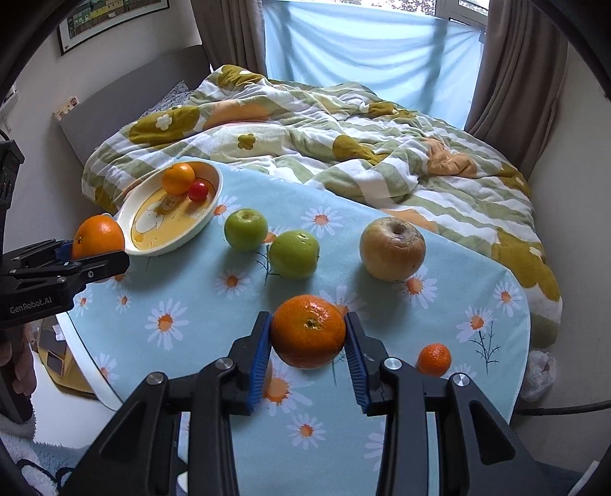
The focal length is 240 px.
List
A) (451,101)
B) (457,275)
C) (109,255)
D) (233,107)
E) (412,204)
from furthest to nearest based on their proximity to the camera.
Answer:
1. (451,101)
2. (233,107)
3. (412,204)
4. (457,275)
5. (109,255)

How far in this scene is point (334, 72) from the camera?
1154 mm

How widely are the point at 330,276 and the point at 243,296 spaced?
0.102 meters

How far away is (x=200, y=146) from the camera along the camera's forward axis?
2.369 ft

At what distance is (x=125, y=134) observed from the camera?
27.80 inches

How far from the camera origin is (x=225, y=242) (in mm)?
299

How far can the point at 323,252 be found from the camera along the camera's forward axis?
28.5cm

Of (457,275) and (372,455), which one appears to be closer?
(372,455)

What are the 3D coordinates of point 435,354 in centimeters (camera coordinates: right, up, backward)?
(12.4, -10.0, -18.2)

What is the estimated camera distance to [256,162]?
69.0 centimetres

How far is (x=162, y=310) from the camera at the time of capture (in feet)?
0.805

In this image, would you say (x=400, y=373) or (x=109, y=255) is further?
(x=109, y=255)

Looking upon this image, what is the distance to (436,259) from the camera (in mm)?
273

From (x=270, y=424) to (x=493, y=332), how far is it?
0.279 meters

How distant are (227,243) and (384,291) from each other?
8.14 inches

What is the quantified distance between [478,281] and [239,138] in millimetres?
784

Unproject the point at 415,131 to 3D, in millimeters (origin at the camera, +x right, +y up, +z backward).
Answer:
(434, 472, -780)

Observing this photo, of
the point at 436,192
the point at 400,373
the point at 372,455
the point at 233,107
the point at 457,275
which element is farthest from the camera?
the point at 233,107

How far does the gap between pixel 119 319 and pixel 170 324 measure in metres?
0.097

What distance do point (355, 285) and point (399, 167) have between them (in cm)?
46.9

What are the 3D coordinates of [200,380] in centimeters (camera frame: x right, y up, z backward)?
(-3.4, -4.3, -6.2)

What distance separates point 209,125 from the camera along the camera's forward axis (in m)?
0.796

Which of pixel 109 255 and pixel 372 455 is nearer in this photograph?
pixel 109 255
